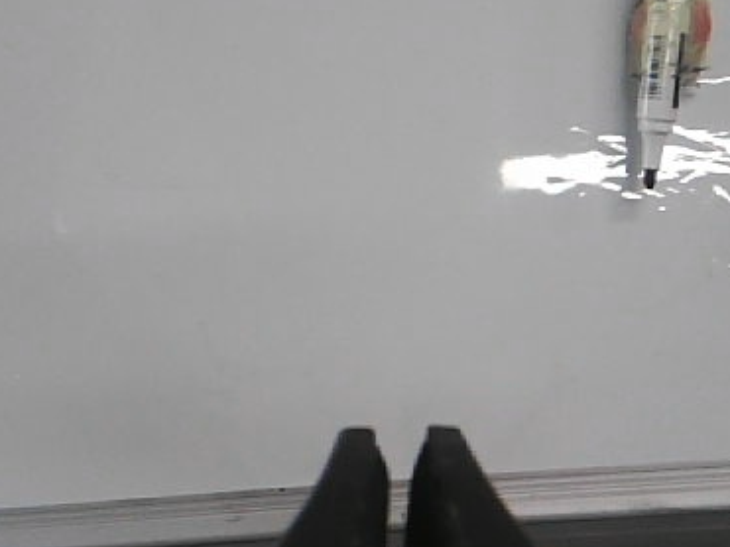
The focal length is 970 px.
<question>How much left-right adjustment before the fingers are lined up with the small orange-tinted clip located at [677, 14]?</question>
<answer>10.6 centimeters to the right</answer>
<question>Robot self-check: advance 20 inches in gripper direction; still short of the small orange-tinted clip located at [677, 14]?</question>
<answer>no</answer>
